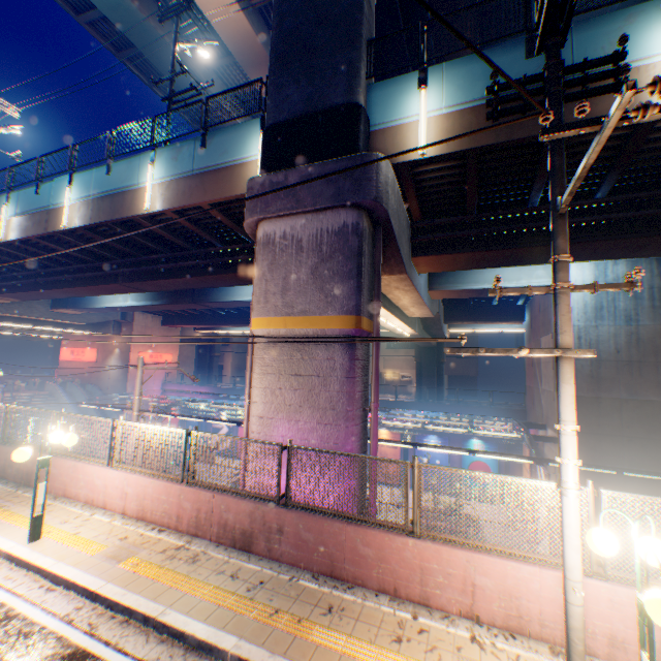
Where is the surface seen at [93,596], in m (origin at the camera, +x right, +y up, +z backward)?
(-3.93, -4.41, -5.48)

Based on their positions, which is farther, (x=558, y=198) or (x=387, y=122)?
(x=387, y=122)

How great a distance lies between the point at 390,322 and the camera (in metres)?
18.3

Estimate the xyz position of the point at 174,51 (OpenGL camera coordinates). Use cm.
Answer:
(-656, 1172, -1386)

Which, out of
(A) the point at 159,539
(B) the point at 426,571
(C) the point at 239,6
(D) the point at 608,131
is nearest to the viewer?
(D) the point at 608,131

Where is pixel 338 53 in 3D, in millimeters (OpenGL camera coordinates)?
(216, 7715, -9195)

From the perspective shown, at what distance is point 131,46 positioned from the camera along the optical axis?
22.4m

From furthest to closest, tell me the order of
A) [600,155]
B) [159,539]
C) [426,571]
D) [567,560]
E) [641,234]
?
[641,234] > [600,155] > [159,539] > [426,571] > [567,560]

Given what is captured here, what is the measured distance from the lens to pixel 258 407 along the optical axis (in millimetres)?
8883

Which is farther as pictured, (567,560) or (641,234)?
(641,234)

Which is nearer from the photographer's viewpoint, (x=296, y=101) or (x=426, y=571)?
(x=426, y=571)

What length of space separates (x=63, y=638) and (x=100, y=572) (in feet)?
3.94

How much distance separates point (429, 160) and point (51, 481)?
13604 mm

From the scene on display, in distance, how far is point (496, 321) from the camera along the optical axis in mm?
26250

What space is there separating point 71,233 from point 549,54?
62.0 ft

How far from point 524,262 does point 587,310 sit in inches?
191

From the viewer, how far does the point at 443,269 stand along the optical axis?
43.1 feet

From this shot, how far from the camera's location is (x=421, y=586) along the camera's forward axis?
5402mm

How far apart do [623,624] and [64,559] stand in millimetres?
9171

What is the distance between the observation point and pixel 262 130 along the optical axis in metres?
10.7

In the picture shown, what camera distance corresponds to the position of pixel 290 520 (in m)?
6.40

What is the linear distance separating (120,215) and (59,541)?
1125 centimetres

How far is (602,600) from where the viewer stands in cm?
453
